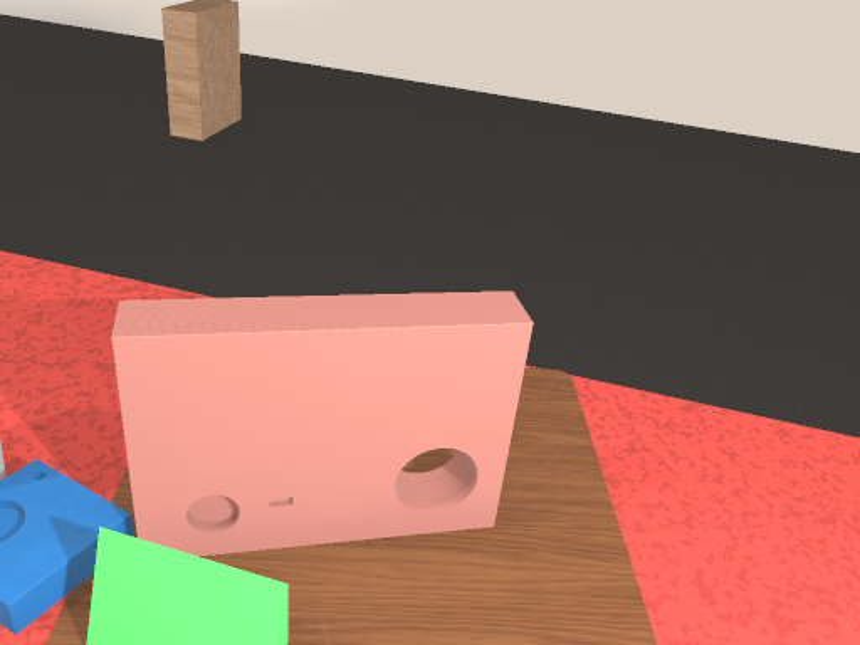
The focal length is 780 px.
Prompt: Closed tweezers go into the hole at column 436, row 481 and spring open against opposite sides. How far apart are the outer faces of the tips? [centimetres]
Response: Roughly 5.2 cm.

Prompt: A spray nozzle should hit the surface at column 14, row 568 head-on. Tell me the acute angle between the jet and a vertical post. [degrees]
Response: Roughly 0 degrees.

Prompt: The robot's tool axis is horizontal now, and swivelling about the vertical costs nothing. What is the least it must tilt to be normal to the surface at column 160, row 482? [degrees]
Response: Roughly 0 degrees.

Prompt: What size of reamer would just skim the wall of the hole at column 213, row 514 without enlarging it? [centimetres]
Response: Roughly 2.9 cm.

